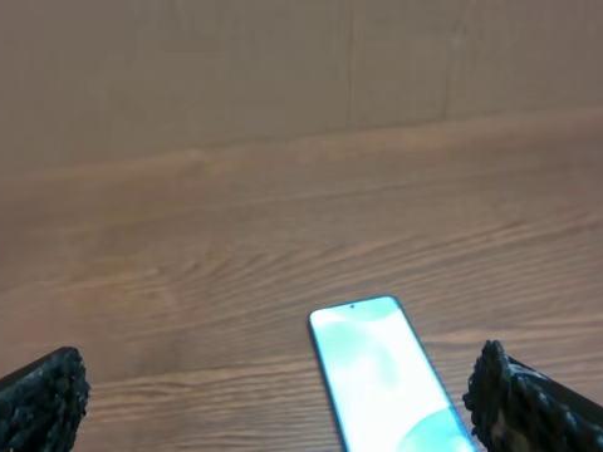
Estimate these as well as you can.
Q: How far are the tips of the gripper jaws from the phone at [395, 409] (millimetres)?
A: About 202 mm.
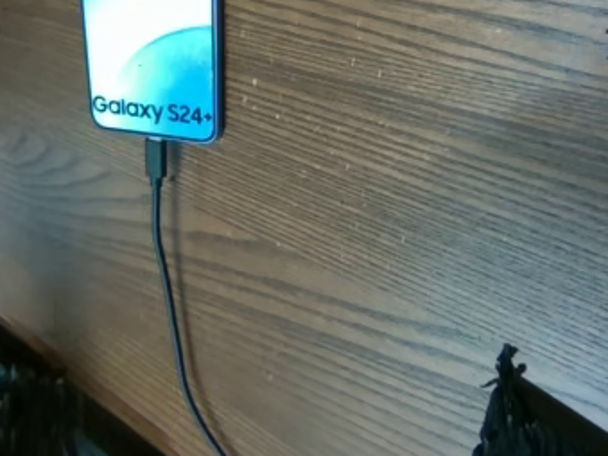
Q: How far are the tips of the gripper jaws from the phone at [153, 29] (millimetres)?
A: About 233 mm.
